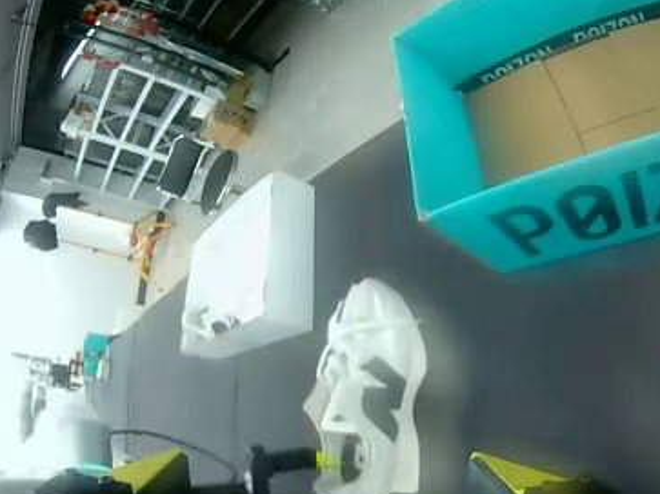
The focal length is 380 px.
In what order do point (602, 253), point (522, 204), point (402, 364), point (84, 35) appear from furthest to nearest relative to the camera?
point (84, 35) > point (402, 364) > point (602, 253) > point (522, 204)

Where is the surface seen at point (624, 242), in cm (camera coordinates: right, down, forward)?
(28.9, -2.0, 30.0)

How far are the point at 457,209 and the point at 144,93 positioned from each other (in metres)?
3.615

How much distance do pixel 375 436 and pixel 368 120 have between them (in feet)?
6.389

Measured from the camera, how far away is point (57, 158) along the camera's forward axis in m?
4.307

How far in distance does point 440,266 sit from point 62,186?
17.816ft

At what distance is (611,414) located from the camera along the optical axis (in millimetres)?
258

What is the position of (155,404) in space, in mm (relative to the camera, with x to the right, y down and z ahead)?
(-649, 551, 1221)

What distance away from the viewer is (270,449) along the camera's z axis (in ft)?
2.065

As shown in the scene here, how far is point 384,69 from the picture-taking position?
2.125 m

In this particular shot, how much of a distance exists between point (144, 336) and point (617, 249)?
1719mm

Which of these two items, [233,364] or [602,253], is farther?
[233,364]

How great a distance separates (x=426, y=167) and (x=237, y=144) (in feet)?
11.112

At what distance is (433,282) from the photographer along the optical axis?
474 millimetres

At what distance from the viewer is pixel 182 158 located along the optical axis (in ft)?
6.552

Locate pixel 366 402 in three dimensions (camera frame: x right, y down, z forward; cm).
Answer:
(3.9, 16.6, 39.0)

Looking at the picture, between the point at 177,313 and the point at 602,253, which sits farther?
the point at 177,313

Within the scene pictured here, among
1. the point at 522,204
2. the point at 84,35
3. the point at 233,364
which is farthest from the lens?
the point at 84,35

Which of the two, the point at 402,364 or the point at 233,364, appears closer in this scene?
the point at 402,364

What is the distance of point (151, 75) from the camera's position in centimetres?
286.5

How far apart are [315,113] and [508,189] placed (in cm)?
249.6

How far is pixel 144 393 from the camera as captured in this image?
1382 mm

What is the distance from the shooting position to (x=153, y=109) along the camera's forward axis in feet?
13.178
